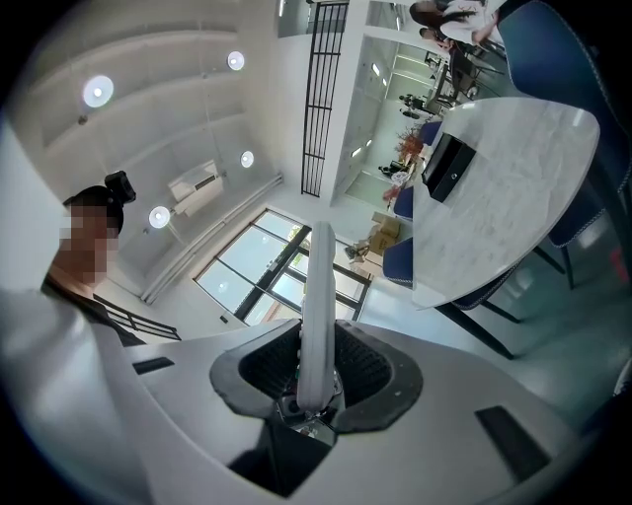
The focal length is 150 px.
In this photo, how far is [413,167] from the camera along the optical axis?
232.8 cm

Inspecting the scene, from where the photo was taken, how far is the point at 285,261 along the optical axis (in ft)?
13.27

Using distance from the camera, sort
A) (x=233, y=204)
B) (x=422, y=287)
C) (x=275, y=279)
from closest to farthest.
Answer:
(x=422, y=287), (x=275, y=279), (x=233, y=204)

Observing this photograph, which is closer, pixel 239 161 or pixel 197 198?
pixel 197 198

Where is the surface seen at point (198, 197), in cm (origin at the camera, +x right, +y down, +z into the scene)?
(-316.8, -134.5, 332.2)

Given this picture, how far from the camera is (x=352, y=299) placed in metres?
3.68

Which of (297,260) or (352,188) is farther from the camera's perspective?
(352,188)

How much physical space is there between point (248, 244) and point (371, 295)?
375.4cm

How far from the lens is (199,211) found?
3662 mm

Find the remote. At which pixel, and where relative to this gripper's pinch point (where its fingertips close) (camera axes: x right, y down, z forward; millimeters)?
(317, 296), offset (8, -20, -9)

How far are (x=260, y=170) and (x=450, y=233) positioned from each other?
6.09 m

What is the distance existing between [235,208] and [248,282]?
2.30 m

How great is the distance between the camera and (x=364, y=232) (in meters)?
4.48

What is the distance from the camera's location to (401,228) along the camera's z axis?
11.384 feet

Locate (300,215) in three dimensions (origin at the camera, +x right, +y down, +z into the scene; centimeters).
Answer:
(-50.1, -102.7, 471.1)

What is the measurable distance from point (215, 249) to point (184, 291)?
4.734ft

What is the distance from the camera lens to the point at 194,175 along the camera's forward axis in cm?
293.9

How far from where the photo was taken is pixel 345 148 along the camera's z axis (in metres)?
3.82
